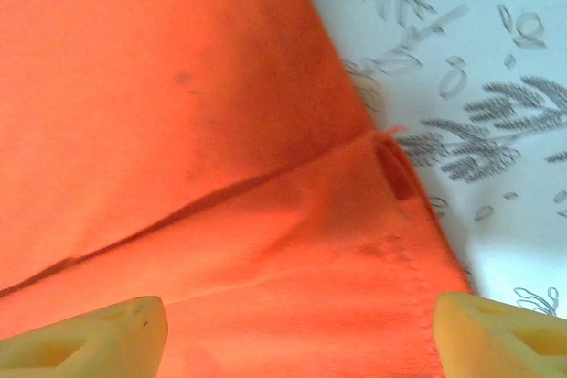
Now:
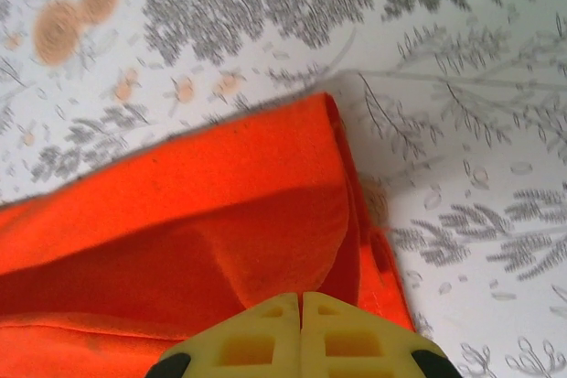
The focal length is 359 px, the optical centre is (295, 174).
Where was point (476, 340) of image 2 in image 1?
[537, 282]
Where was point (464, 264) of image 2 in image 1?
[511, 174]
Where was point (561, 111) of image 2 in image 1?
out of view
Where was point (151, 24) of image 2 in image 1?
out of view
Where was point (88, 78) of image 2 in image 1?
out of view
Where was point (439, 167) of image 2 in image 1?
[458, 26]
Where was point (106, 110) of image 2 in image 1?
out of view
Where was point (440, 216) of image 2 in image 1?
[467, 107]
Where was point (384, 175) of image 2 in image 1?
[372, 57]
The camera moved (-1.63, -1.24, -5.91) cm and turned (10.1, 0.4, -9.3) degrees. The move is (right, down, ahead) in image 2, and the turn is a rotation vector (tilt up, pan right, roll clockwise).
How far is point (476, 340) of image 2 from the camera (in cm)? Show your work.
In image 1: (537, 282)
Lens distortion: small
Without the rotation = (537, 282) rotated by (-10.1, -0.4, 9.3) degrees = (526, 397)
Parallax in y = 397 - 340 = 57 px
Pixels from centre = 397 - 174 = 223 px
Depth = (focal length * move down - pixels from centre * move ahead) / parallax = (359 * (-1.24) - 223 * (-5.91)) / 57 = (-445.16 - (-1317.93)) / 57 = 872.77 / 57 = 15.3 cm
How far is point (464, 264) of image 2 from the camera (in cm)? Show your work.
In image 1: (511, 174)
Lens distortion: small
Without the rotation = (511, 174) rotated by (-10.1, -0.4, 9.3) degrees = (505, 273)
Parallax in x = 505 - 464 = 41 px
Pixels from centre = 505 - 295 = 210 px
Depth = (focal length * move right - pixels from centre * move ahead) / parallax = (359 * (-1.63) - 210 * (-5.91)) / 41 = (-585.17 - (-1241.1)) / 41 = 655.93 / 41 = 16.0 cm
